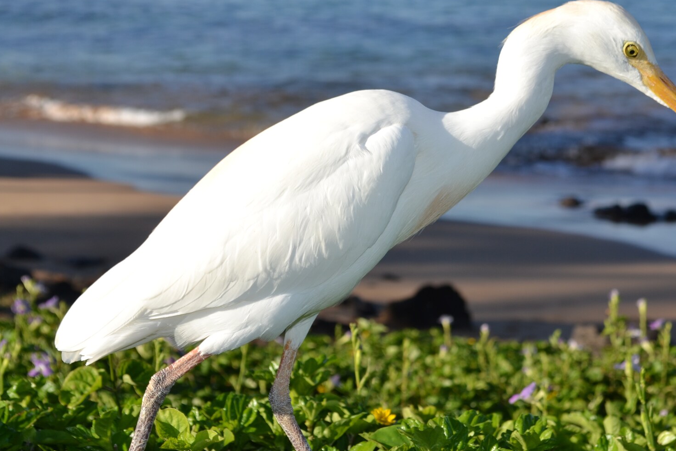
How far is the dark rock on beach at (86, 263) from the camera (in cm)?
762.5
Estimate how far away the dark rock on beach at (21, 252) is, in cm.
755.5
